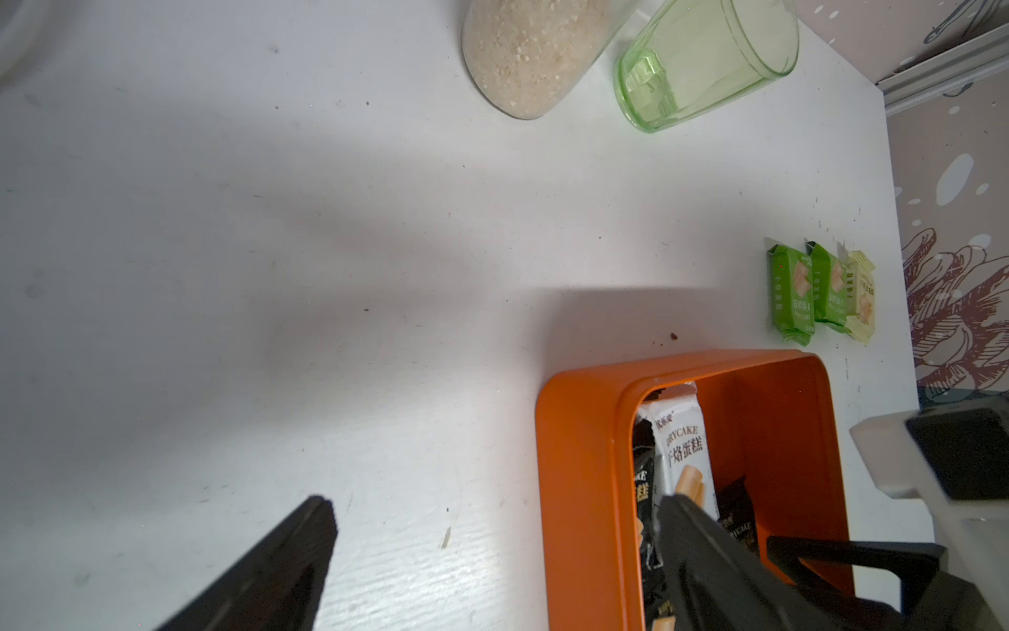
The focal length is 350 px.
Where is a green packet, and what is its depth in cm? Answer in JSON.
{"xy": [828, 270], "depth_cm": 34.1}
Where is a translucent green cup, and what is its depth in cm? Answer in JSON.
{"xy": [709, 49], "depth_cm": 18.3}
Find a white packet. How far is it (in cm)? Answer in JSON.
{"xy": [674, 415], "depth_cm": 18.6}
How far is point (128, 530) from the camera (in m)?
0.111
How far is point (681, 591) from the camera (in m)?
0.085
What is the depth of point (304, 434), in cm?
13.5
